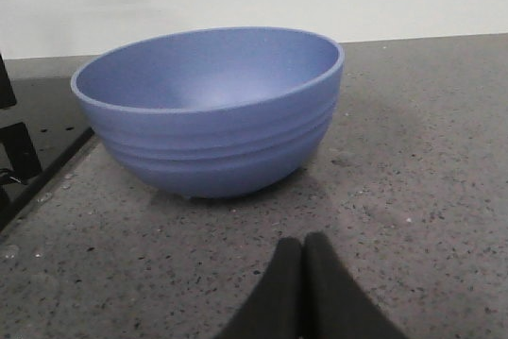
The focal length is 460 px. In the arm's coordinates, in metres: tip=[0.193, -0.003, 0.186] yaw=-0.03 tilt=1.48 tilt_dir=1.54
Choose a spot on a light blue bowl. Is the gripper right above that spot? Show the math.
Light blue bowl: pixel (211, 113)
Going straight down, the gripper lands: below the picture
Error right in the picture ≈ -0.038 m
Error up in the picture ≈ 0.092 m
Picture right, in the arm's axes = (cos(yaw), sin(yaw)) = (cos(-0.03), sin(-0.03)) = (1.000, -0.030)
Picture up, in the arm's axes = (-sin(yaw), cos(yaw)) = (0.030, 1.000)
Move = error right · picture right + error up · picture up = -0.038 · (1.000, -0.030) + 0.092 · (0.030, 1.000) = (-0.035, 0.093) m
Target = tip + move = (0.193, -0.003) + (-0.035, 0.093) = (0.158, 0.090) m
Distance to move = √((-0.035)² + 0.093²) = 0.099 m
Lined up (within 0.02 m)? 0.099 ≥ 0.02, so no
